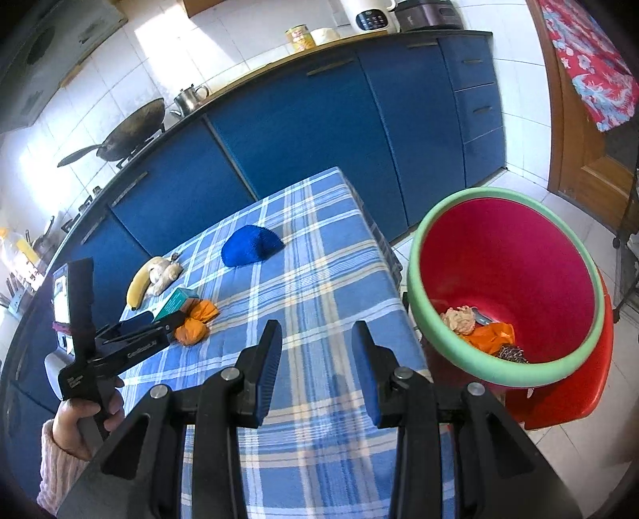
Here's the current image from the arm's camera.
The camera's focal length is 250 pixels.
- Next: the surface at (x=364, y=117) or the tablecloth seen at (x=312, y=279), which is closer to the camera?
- The tablecloth seen at (x=312, y=279) is nearer the lens.
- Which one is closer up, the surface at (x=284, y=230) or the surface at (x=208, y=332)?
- The surface at (x=208, y=332), by the look of it.
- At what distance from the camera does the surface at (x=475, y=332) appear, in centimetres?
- Estimated at 36.0 cm.
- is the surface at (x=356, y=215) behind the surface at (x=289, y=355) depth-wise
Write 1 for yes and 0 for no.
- 1
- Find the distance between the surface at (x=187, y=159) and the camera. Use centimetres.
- 54.5 cm, roughly.
